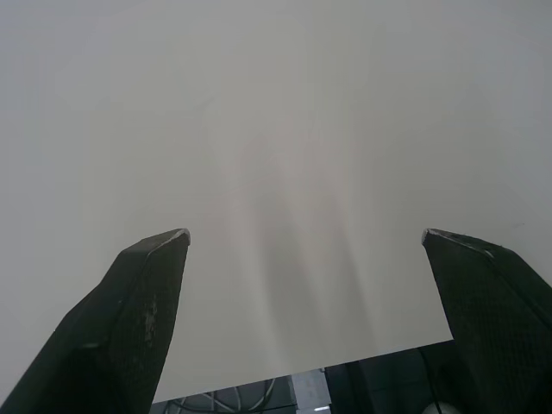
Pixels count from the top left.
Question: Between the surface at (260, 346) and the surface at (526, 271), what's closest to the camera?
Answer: The surface at (526, 271).

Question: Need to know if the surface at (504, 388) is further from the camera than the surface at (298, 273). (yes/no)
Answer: No.

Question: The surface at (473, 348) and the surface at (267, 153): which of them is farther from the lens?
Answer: The surface at (267, 153).

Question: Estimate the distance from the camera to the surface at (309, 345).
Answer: 15.7 centimeters.

